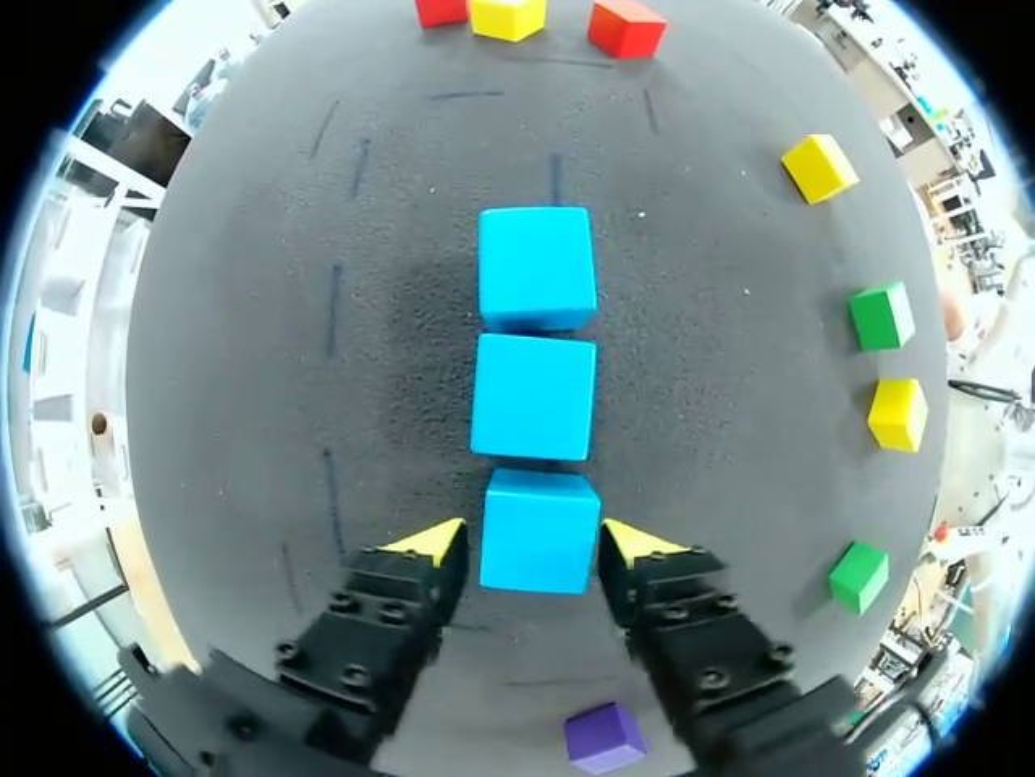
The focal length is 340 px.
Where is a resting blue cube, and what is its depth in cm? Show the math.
Position in the image: (534, 381)
Opposite edges: (473, 393), (593, 402)
Size in the image = √((593 − 473)² + (402 − 393)²) = 120 px
True size ≈ 2.9 cm
Depth = focal length × true size ÷ size in the image = 340 × 2.9 ÷ 120 = 8.2 cm
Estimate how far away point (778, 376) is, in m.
0.115
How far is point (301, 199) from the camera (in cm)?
10.7
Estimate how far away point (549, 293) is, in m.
0.081
